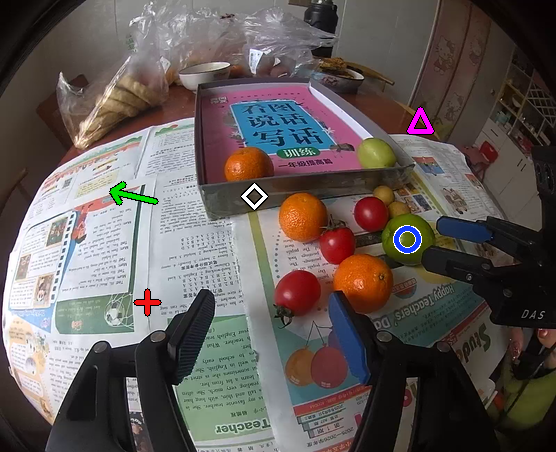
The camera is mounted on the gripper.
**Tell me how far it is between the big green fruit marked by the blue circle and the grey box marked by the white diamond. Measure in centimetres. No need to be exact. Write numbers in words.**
thirteen centimetres

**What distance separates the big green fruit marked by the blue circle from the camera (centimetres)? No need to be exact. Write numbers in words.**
fifteen centimetres

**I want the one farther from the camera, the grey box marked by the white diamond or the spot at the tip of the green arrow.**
the spot at the tip of the green arrow

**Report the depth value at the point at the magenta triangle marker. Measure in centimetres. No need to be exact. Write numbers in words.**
forty-six centimetres

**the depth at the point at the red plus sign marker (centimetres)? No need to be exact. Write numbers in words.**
fourteen centimetres

